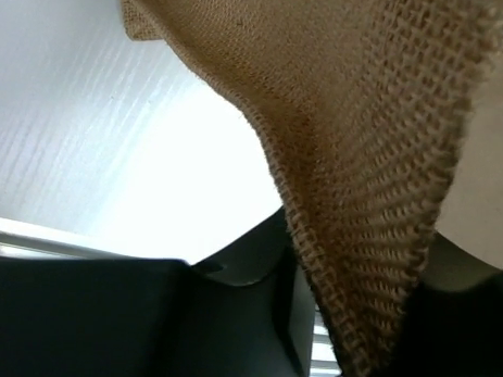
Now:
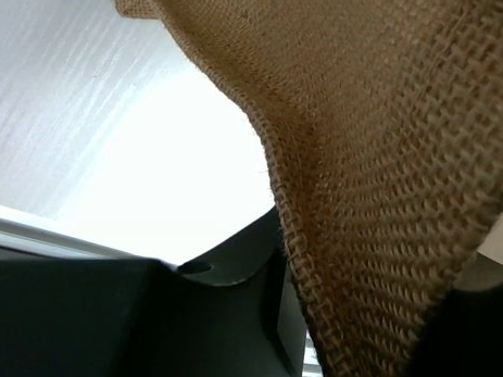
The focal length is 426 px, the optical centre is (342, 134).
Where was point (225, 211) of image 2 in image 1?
[247, 217]
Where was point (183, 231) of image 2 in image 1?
[209, 240]
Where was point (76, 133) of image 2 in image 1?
[100, 152]
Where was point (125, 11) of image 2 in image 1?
[135, 35]
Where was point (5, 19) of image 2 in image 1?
[28, 52]
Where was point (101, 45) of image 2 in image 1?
[115, 67]
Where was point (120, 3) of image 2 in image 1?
[129, 29]
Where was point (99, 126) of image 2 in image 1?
[120, 144]
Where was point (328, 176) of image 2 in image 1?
moved
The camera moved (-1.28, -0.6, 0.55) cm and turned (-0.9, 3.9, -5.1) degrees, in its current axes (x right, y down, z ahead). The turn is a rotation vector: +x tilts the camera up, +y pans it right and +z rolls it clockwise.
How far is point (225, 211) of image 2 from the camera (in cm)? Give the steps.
Match in image 1: (247, 217)
Lens distortion: small
Corrected for the turn = (247, 217) rotated by (0.9, -3.9, 5.1) degrees = (210, 201)
Parallax in x = 210 - 225 = -15 px
Pixels from centre = 210 - 342 = -132 px
Depth = (focal length × move right - pixels from centre × move ahead) / parallax = (426 × (-1.28) - (-132) × 0.55) / (-15) = (-545.28 - (-72.6)) / (-15) = -472.68 / (-15) = 31.5 cm
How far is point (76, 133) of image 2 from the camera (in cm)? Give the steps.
Match in image 1: (100, 152)
Lens distortion: small
Corrected for the turn = (100, 152) rotated by (0.9, -3.9, 5.1) degrees = (60, 122)
Parallax in x = 60 - 76 = -16 px
Pixels from centre = 60 - 342 = -282 px
Depth = (focal length × move right - pixels from centre × move ahead) / parallax = (426 × (-1.28) - (-282) × 0.55) / (-16) = (-545.28 - (-155.1)) / (-16) = -390.18 / (-16) = 24.4 cm
